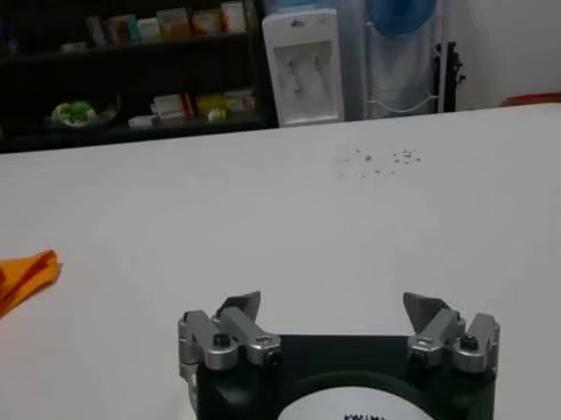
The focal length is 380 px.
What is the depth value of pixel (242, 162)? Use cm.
~58.2 cm

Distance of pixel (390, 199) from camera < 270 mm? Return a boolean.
False

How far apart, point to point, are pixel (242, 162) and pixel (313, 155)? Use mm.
~109 mm

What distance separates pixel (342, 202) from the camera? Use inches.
~17.3 in

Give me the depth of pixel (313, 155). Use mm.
~561 mm

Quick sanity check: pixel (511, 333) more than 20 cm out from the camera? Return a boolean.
True

